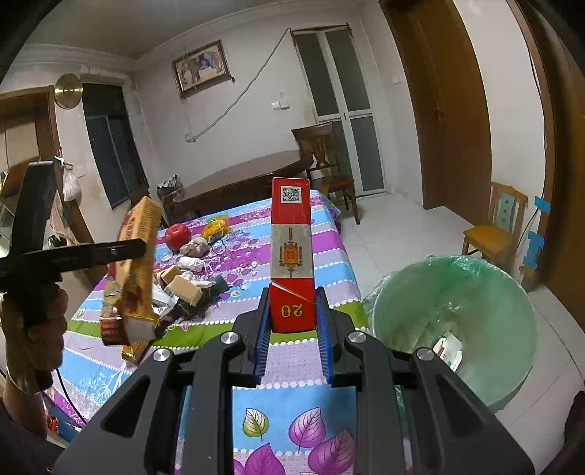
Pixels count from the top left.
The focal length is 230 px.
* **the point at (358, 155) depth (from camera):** 255 centimetres
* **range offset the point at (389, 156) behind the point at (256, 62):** 64 centimetres
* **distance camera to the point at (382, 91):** 210 centimetres
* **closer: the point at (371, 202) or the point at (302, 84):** the point at (302, 84)
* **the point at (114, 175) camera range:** 171 centimetres
